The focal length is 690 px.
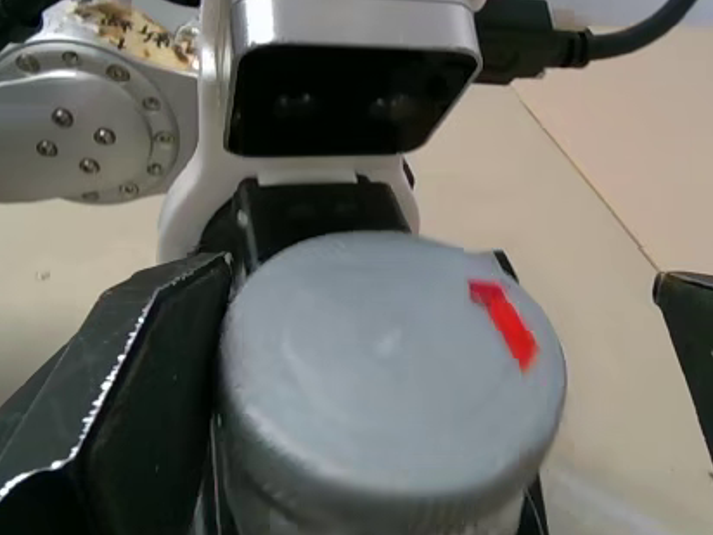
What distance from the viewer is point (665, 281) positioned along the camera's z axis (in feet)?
0.321

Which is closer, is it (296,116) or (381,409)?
(381,409)

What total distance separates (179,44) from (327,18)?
0.109 metres

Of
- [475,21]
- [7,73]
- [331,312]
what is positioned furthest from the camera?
[7,73]

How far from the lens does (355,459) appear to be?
7.6 cm

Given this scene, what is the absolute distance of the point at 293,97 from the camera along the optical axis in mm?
116

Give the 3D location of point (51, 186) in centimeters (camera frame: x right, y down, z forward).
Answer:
(-9.3, -2.5, 21.3)

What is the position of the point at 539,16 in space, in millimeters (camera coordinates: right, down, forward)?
(35, -49, 127)

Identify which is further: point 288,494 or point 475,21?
point 475,21

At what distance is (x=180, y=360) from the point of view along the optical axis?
0.258ft

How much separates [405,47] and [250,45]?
0.024 m

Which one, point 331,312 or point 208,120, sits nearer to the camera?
point 331,312

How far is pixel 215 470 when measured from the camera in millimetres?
97

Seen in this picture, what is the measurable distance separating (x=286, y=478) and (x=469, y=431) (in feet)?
0.070

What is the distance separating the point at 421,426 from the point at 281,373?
0.018m

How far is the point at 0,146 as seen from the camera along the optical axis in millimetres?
198

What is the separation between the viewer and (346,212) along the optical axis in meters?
0.143

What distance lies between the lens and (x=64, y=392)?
0.213 feet

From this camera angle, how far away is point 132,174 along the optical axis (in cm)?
21.2

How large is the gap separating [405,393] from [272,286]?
26mm

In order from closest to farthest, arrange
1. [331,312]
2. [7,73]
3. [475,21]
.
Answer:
[331,312]
[475,21]
[7,73]

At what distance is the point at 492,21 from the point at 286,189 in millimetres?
54

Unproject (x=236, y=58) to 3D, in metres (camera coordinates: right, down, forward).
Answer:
(-0.019, -0.033, 0.106)
